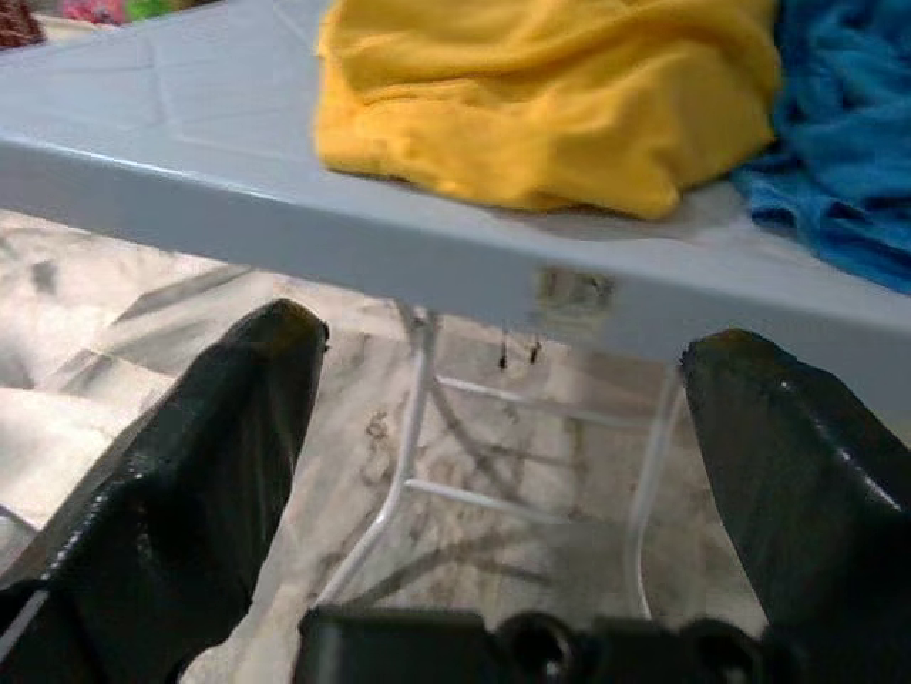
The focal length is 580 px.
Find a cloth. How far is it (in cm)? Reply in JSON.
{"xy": [507, 103], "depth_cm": 25.4}
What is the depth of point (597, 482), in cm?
103.4
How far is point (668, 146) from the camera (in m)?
0.235
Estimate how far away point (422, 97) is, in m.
0.265
